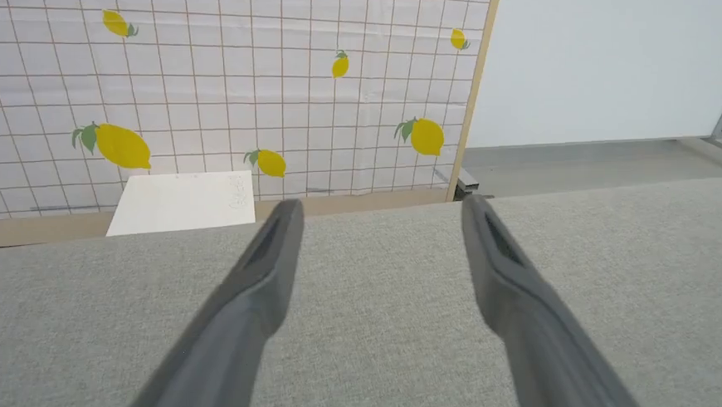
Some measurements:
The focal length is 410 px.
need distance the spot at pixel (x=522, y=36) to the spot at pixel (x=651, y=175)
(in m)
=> about 0.665m
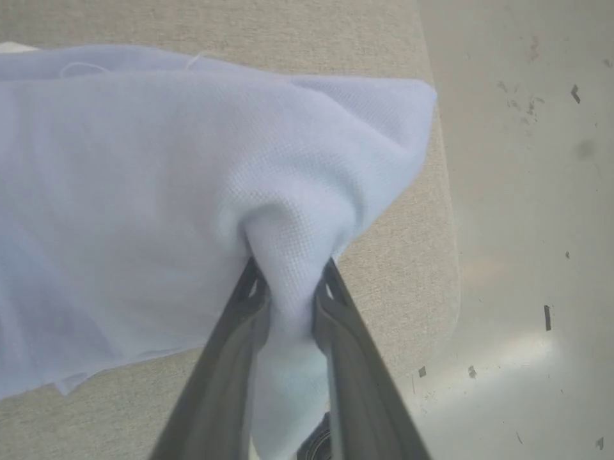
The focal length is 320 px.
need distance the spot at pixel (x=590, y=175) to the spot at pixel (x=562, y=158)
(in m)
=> about 0.145m
